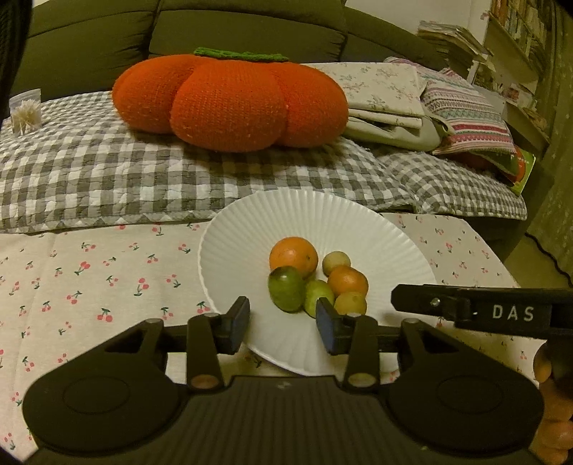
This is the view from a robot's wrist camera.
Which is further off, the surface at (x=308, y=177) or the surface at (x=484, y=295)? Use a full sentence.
Ranking the surface at (x=308, y=177) and the surface at (x=484, y=295) by depth, the farther comes out as the surface at (x=308, y=177).

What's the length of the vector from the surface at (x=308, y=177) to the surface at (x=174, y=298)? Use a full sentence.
The distance from the surface at (x=308, y=177) to the surface at (x=174, y=298) is 21.8 centimetres.

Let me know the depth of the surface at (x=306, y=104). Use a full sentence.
Looking through the camera, the surface at (x=306, y=104) is about 28.5 centimetres away.

